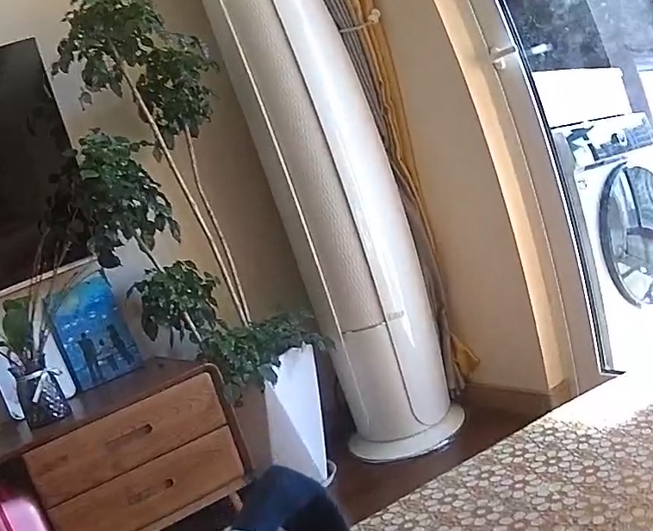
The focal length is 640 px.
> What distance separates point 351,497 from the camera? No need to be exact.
around 5 feet
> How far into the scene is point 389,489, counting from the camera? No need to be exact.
around 5 feet
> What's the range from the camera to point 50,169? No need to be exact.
around 5 feet
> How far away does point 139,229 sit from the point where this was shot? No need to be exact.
around 5 feet
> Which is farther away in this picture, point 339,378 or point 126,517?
point 339,378
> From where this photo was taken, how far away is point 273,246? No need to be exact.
around 6 feet
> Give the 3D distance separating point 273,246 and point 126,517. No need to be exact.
around 3 feet
